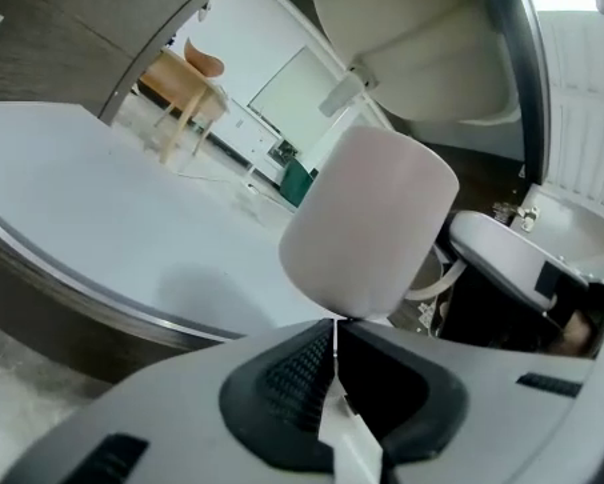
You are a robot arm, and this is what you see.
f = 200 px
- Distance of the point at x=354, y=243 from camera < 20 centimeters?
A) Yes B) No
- A
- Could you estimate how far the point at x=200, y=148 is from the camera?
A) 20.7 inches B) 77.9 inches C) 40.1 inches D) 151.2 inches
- B
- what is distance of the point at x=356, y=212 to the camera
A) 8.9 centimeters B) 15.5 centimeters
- A
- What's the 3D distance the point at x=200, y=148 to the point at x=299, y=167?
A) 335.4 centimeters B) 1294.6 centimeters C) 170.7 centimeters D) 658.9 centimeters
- C
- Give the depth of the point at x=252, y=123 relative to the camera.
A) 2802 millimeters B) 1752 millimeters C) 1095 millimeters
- A
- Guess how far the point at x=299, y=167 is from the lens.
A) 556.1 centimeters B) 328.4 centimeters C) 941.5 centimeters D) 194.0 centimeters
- B
